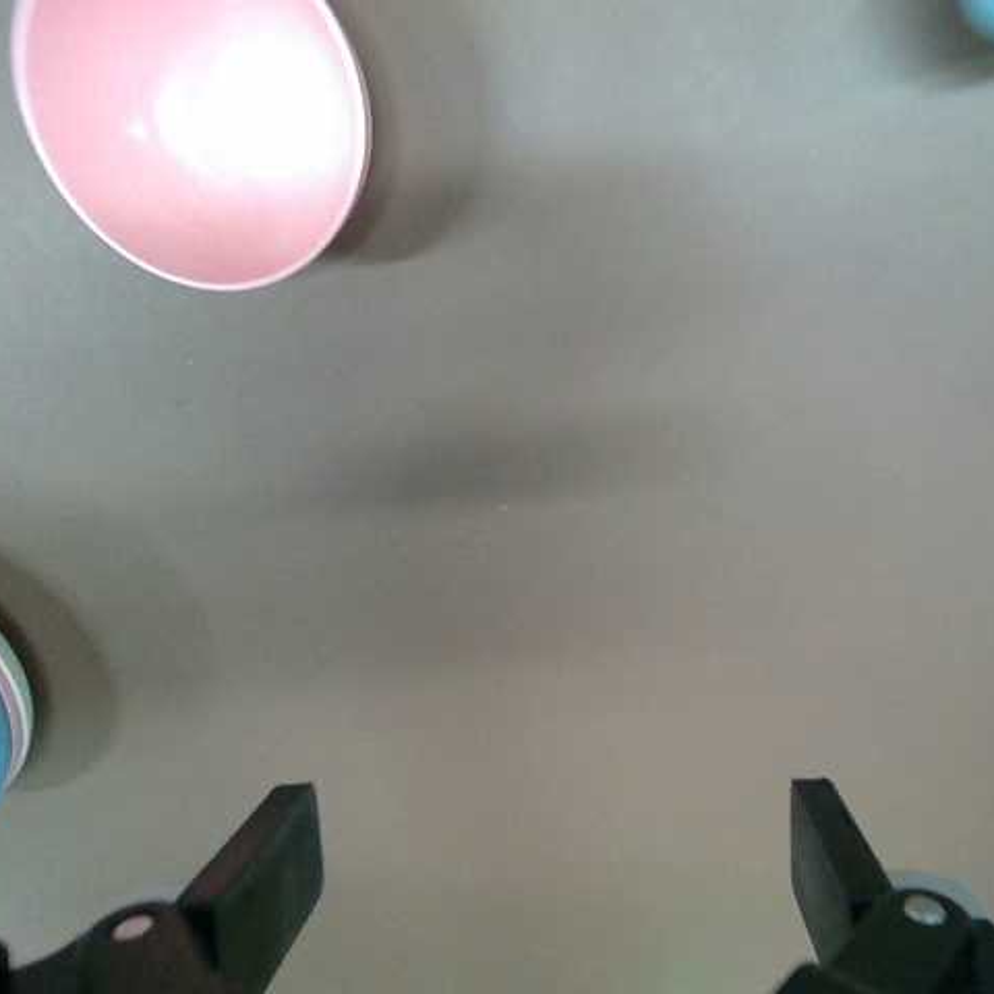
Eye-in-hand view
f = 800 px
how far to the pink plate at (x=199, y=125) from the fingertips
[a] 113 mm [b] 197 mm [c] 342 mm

[c] 342 mm

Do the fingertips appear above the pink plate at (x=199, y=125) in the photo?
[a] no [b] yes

[a] no

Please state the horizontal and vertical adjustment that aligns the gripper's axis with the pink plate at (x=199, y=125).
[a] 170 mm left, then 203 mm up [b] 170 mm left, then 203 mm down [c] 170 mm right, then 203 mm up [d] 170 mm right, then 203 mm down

[a] 170 mm left, then 203 mm up

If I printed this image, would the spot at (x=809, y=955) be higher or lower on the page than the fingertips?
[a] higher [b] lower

[b] lower

